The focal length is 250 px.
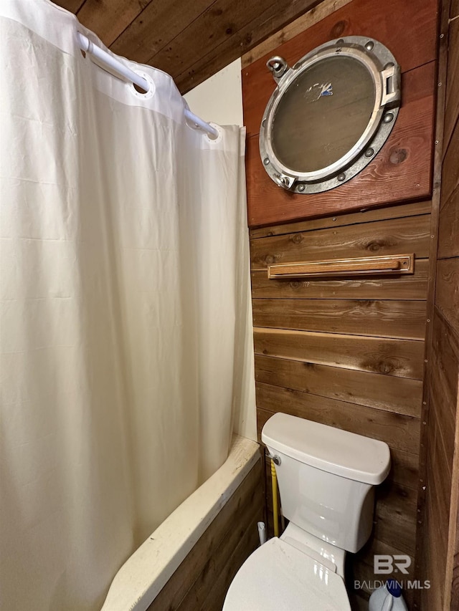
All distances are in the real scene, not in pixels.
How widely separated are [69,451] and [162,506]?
1.50ft

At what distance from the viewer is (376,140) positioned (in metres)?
0.78

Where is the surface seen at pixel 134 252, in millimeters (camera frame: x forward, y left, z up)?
(770, 291, 162)

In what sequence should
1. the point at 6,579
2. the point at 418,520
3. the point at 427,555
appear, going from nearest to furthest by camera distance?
the point at 6,579 < the point at 427,555 < the point at 418,520

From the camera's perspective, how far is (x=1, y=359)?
1.72ft

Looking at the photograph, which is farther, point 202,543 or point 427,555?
point 202,543

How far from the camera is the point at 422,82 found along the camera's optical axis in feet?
2.32

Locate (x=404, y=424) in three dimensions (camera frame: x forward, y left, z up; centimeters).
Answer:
(83, -58, -39)

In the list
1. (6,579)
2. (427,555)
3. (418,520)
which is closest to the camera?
(6,579)

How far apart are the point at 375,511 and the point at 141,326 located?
1056 mm

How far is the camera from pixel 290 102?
3.05 feet

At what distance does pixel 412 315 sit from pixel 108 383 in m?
0.93

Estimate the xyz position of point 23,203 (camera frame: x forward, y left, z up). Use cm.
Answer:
(53, 44, 22)

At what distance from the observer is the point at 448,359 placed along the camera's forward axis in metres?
0.46

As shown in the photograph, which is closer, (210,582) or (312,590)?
(312,590)

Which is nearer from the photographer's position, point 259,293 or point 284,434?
point 284,434

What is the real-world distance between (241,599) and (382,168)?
53.1 inches

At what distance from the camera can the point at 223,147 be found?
3.26ft

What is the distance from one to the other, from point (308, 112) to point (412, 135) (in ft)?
1.16

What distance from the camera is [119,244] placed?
75 centimetres

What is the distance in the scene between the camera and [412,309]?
783mm

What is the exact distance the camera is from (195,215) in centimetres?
101

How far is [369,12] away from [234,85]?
52 cm
